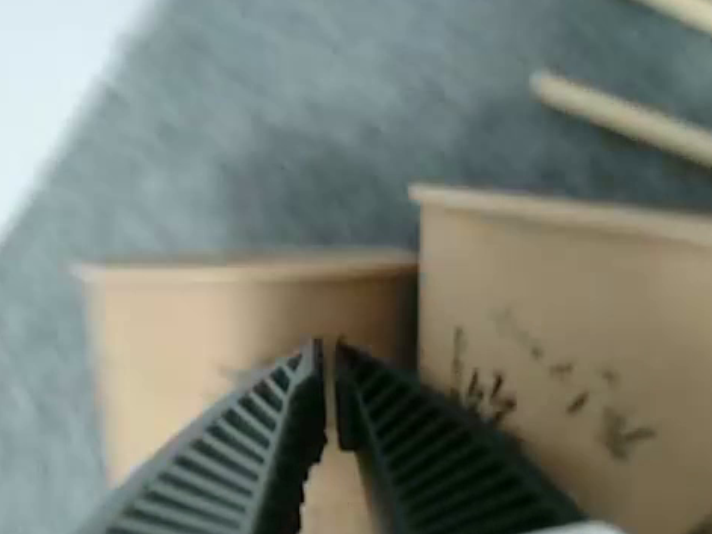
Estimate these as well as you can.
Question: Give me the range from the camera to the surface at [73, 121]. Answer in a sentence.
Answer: The camera sees the surface at [73, 121] at a depth of 20.1 cm.

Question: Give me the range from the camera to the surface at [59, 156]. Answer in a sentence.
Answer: The camera sees the surface at [59, 156] at a depth of 20.3 cm.

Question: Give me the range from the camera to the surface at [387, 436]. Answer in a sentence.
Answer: The camera sees the surface at [387, 436] at a depth of 10.1 cm.

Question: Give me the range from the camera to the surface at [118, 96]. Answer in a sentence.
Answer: The camera sees the surface at [118, 96] at a depth of 19.5 cm.

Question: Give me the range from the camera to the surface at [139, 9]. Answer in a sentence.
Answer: The camera sees the surface at [139, 9] at a depth of 19.0 cm.

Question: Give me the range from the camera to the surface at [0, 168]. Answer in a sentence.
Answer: The camera sees the surface at [0, 168] at a depth of 21.2 cm.

